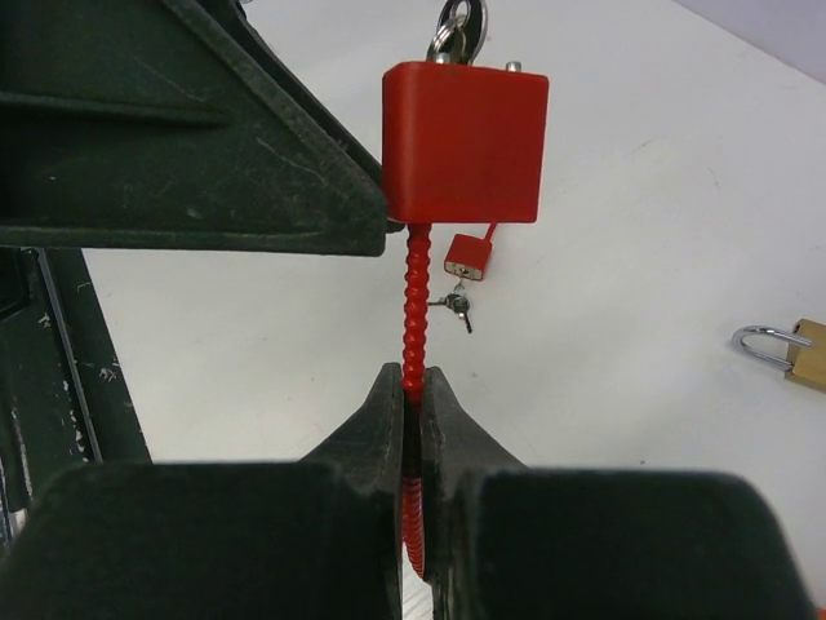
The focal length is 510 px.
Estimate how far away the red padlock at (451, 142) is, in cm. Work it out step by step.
Real size ≈ 3.3 cm
Edges: (384, 142), (544, 144)
Size in pixels = √((544 − 384)² + (144 − 142)²) = 160 px
Distance from the camera = focal length × real size ÷ size in pixels = 510 × 3.3 ÷ 160 = 10.5 cm
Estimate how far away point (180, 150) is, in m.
0.089
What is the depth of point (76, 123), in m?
0.087
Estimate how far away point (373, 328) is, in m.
0.410
